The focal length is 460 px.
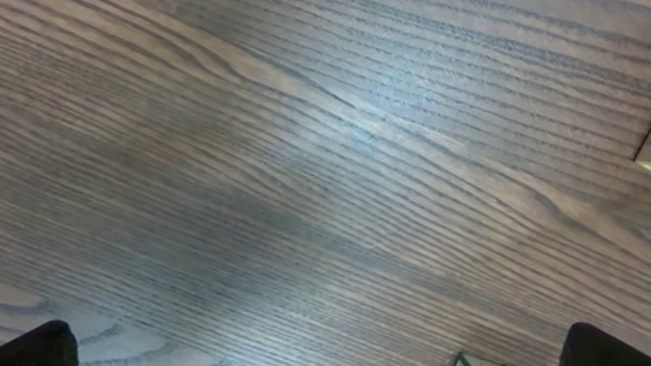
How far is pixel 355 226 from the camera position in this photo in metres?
0.256

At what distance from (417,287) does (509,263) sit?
0.057m

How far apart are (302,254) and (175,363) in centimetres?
9.5

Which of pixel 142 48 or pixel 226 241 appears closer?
pixel 142 48

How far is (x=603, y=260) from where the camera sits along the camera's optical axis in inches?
11.03

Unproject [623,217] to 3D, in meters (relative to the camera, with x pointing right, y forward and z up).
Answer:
(0.177, 0.277, -0.021)

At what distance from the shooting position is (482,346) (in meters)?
0.279

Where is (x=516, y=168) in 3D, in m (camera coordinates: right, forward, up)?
(0.108, 0.264, 0.008)

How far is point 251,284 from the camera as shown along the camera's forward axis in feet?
0.832

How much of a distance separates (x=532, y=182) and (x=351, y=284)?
119 millimetres

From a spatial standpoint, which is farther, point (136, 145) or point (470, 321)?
point (470, 321)

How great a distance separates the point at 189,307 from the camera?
0.251 metres

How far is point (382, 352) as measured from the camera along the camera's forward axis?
271 millimetres

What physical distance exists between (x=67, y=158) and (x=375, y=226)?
16.6cm

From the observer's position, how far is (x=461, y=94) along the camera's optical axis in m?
0.253

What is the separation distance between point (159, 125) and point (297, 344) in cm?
14.3

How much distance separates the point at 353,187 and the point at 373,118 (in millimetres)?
39

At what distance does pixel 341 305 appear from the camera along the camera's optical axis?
0.861 ft

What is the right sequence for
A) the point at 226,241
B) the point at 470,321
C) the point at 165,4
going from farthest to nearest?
the point at 470,321, the point at 226,241, the point at 165,4

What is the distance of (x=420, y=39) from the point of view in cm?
24.5

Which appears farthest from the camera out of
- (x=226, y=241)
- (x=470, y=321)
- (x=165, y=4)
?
(x=470, y=321)

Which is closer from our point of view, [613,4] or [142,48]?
[142,48]

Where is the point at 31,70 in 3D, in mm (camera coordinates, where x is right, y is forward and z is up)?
(-145, 222, 56)
